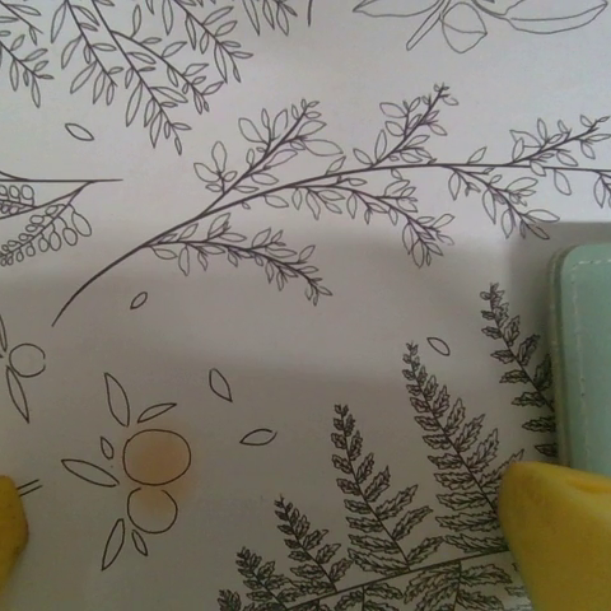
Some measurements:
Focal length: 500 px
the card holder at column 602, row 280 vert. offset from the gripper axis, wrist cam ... Up 0.04 meters
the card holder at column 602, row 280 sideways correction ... Right 0.06 meters
